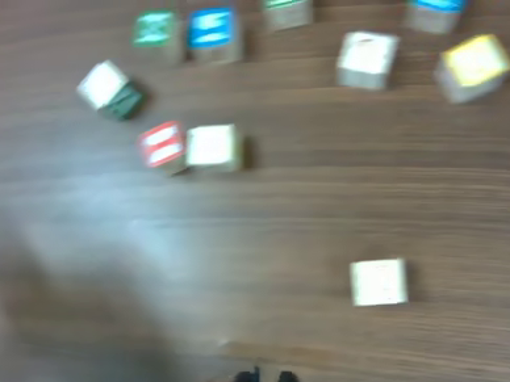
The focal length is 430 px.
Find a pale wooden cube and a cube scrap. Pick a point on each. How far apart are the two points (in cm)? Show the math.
Pale wooden cube: pixel (216, 146), depth ~ 32.7 cm
Cube scrap: pixel (105, 89), depth ~ 35.3 cm
Gap in the image plane ~ 10.9 cm
Depth gap = 35.3 - 32.7 = 2.6 cm
Total distance = sqrt(gap in the image plane**2 + depth gap**2) = sqrt(10.9**2 + 2.6**2) = 11.2 cm
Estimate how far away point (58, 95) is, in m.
0.40
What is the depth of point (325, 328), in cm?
32.6
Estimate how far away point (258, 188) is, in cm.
34.8
